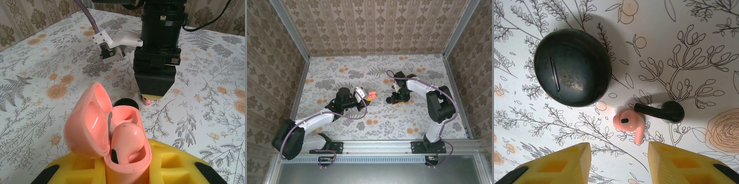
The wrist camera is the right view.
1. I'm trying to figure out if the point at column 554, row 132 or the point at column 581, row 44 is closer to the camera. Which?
The point at column 581, row 44.
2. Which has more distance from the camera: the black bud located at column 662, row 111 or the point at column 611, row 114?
The point at column 611, row 114.
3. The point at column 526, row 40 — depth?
10.5 cm.
